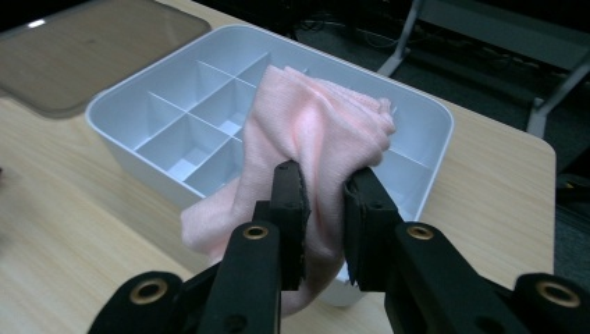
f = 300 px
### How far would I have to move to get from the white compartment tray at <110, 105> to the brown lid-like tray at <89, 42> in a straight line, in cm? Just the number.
26.2

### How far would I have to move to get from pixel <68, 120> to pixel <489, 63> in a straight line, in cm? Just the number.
183.2

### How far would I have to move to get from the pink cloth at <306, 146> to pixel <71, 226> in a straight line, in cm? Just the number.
30.2

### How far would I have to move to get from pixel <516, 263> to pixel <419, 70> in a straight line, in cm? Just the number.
135.8

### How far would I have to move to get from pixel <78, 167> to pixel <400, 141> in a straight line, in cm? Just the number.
37.7

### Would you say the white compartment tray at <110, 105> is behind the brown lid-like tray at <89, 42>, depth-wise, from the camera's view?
no

